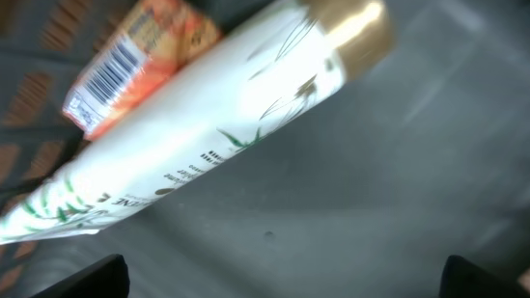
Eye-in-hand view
Given that the barcode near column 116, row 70 won't move, must the gold cap near column 348, row 8 go left or right to reach it? Left
Horizontally in the photo, is the path from the orange snack packet to the gold cap near column 348, row 8 to the right or to the left? Right
To get to the gold cap near column 348, row 8, does the barcode need to travel up or down in the frame? Up
Is the barcode wider than 24 mm in width? True or false? False
